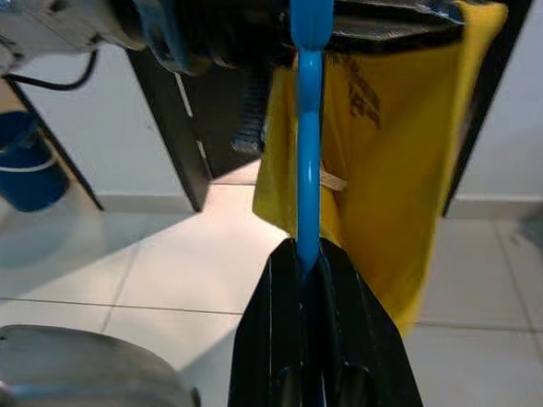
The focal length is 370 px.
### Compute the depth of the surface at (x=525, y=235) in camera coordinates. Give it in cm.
I'd estimate 97.6 cm.

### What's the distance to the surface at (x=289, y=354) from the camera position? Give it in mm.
65 mm, roughly.

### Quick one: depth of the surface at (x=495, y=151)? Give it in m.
Somewhere near 0.895 m.

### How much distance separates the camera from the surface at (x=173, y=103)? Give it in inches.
Roughly 38.0 in from the viewpoint.

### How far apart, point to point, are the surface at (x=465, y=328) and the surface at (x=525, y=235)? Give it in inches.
The distance is about 12.6 in.

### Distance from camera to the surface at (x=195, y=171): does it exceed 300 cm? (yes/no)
no

